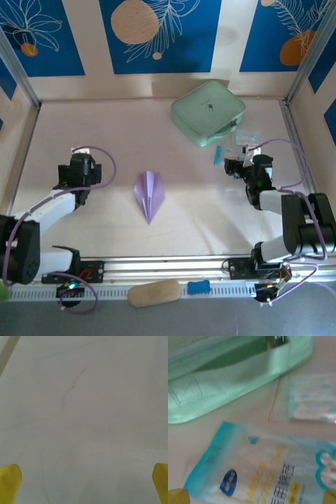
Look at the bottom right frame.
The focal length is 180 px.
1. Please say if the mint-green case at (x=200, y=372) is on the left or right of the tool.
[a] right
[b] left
b
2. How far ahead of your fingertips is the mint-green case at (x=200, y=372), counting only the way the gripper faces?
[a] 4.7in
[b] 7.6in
a
